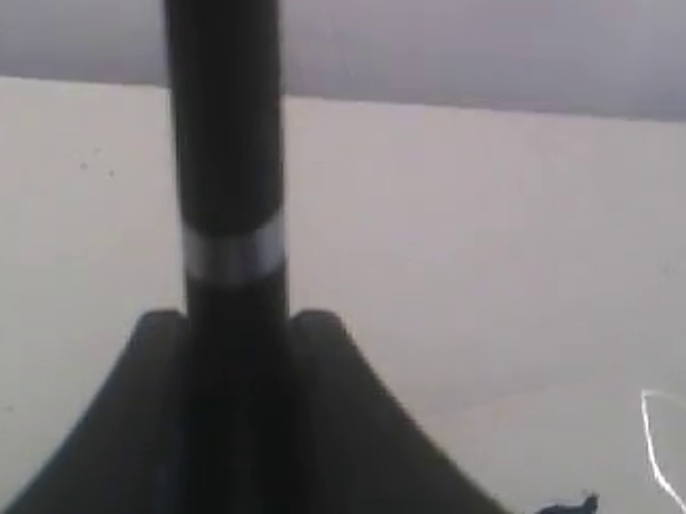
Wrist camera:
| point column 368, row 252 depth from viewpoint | 0.478 m |
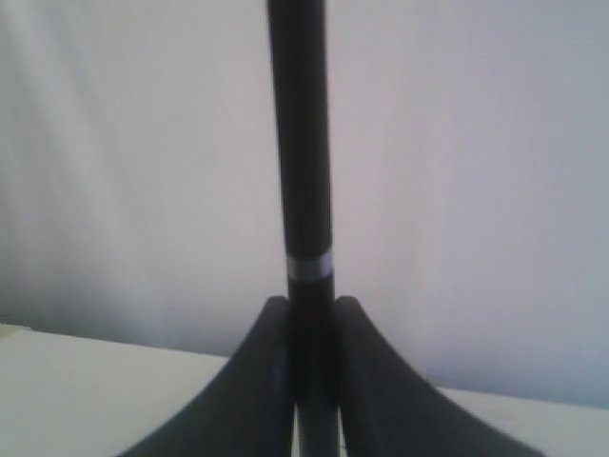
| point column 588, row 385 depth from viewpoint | 0.638 m |
